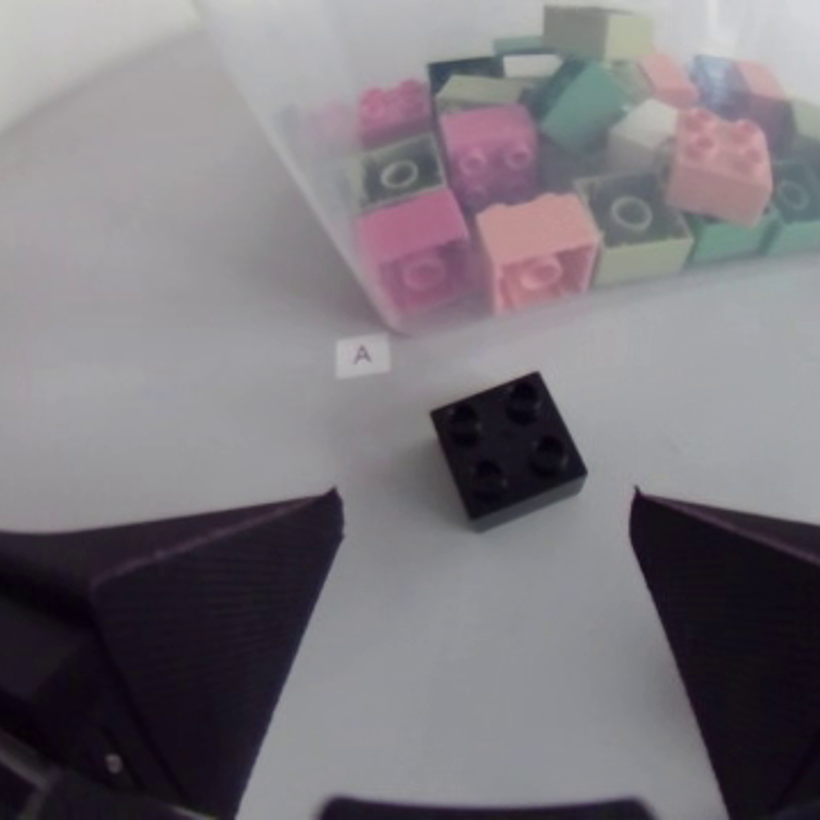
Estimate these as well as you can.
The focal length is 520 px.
How far does the camera sit from the black brick (millimeters)? Just the number.
127
How far does the camera sit from the container (millimeters)? Just the number.
91
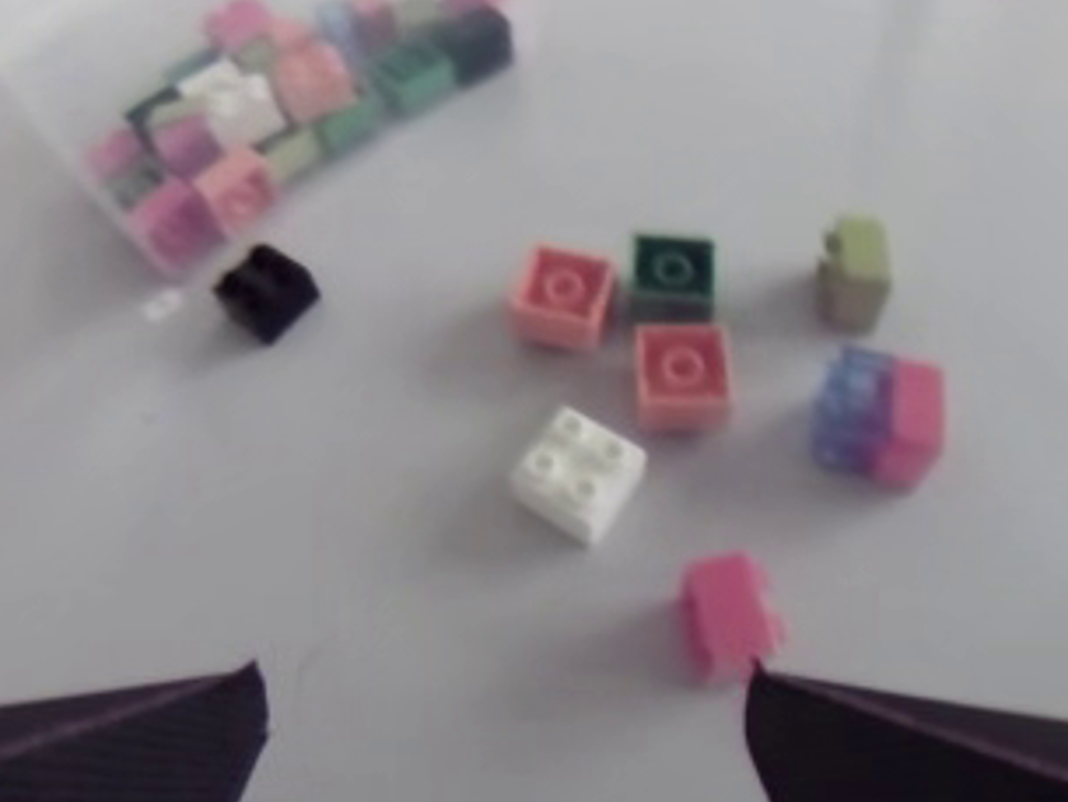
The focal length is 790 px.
How far does the camera sit from the red brick @ (730,607) (millimeters)? Just the number.
215
How far does the camera sit from the white brick @ (579,467) (millimeters)? Just the number.
252
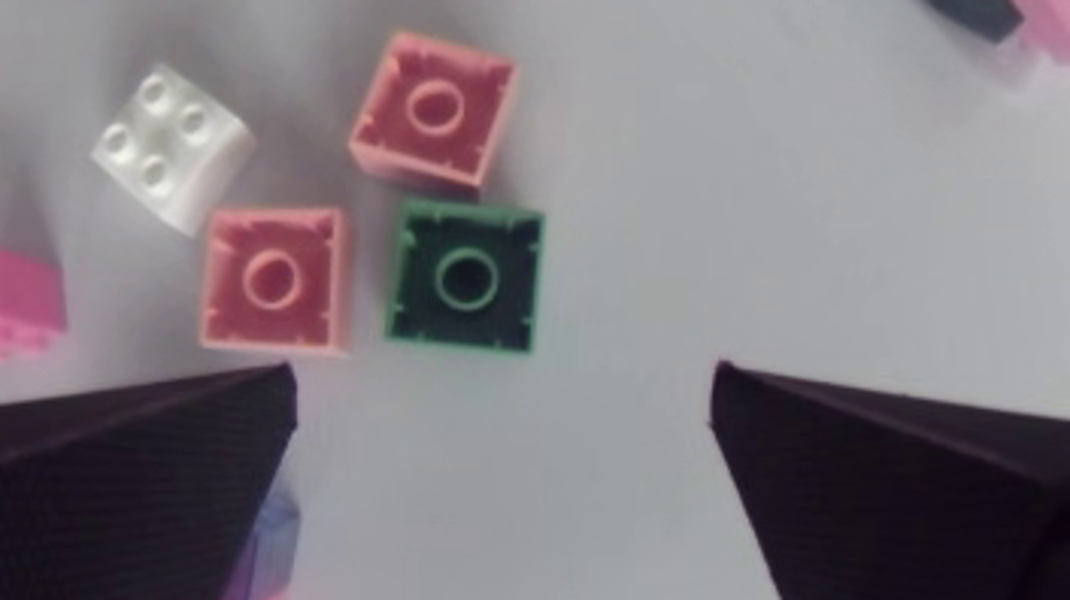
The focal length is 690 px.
How far does the camera sit from the orange-red brick @ (434,110) (millimeters)? Just the number.
161
How far does the camera sit from the green brick @ (468,277) (millimeters)? Just the number.
149
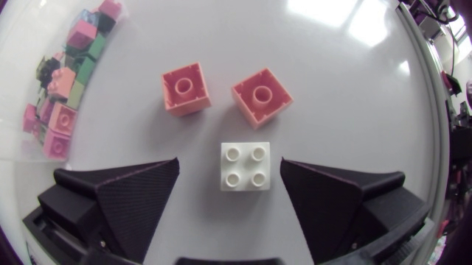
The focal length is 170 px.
How far does the camera sit from the white brick (millimeters)? Just the number.
101
How far does the camera sit from the worktop (millimeters)? Just the number.
131
